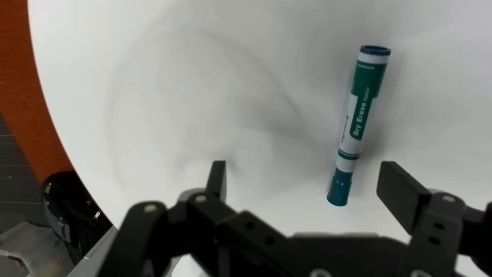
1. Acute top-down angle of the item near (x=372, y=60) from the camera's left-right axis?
Approximately 87°
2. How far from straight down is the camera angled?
Approximately 31°
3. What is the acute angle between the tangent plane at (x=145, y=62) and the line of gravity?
Approximately 90°
